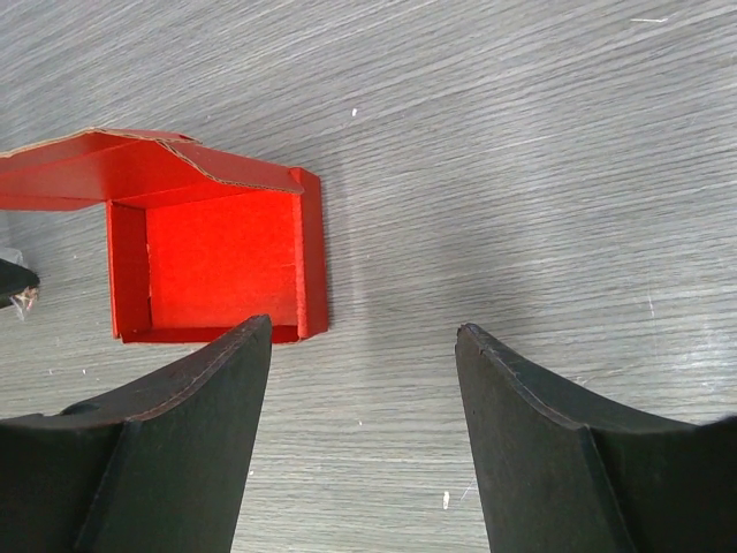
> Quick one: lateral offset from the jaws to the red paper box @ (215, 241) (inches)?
3.4 in to the left
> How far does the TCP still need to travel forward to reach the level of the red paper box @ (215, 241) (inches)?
3.9 in
